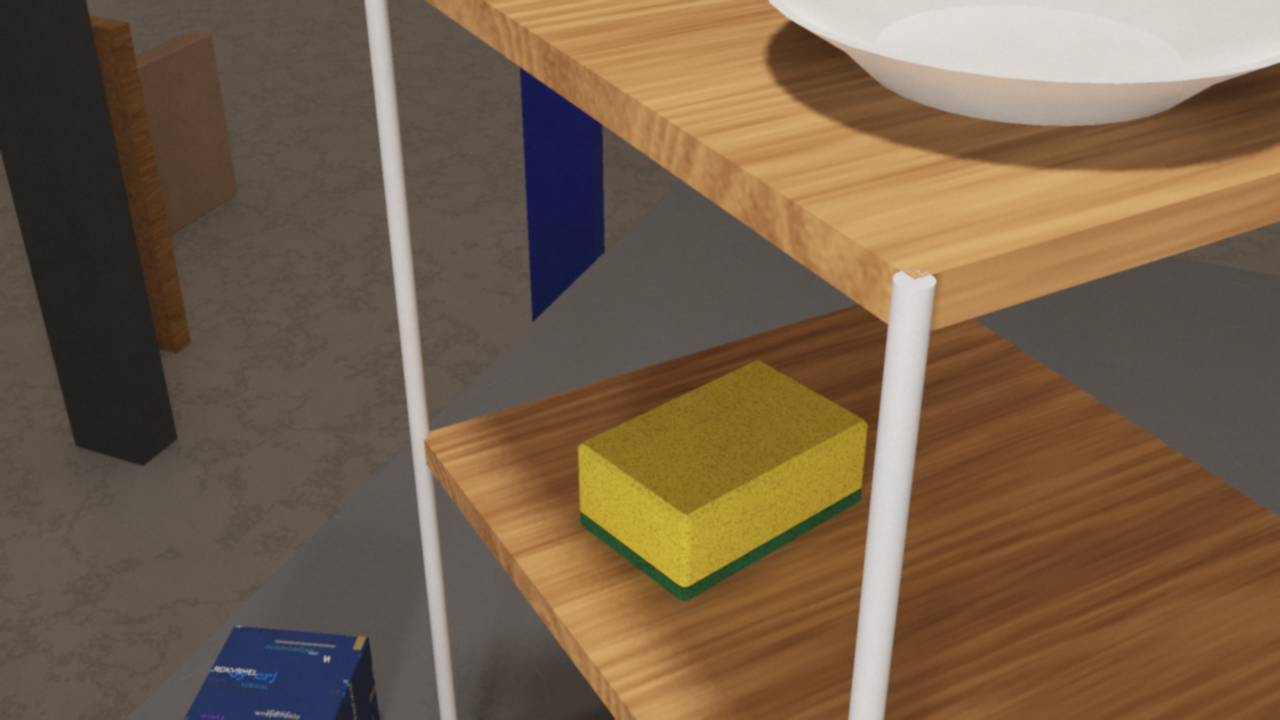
Quick one: depth of the spot at pixel 886,97? (in centimeters) A rough figure will do. Answer in JSON.

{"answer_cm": 37}

Camera distance of the sponge at 720,477? (in centimeters) A rough figure will do. Answer in JSON.

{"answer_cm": 53}

How far is it from the spot at pixel 134,370 over to the sponge at 720,477? (in centimeters) A rough figure will do. Answer in JSON.

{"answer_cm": 222}

